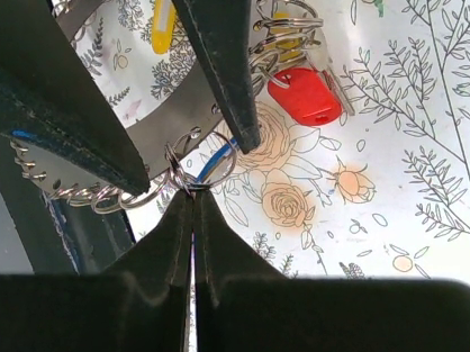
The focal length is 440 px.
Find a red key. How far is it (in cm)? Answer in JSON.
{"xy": [307, 99], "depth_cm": 20.1}
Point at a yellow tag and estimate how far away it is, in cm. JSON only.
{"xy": [160, 46], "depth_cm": 24.1}
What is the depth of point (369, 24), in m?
0.193
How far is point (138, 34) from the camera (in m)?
0.250
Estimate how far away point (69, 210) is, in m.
0.330
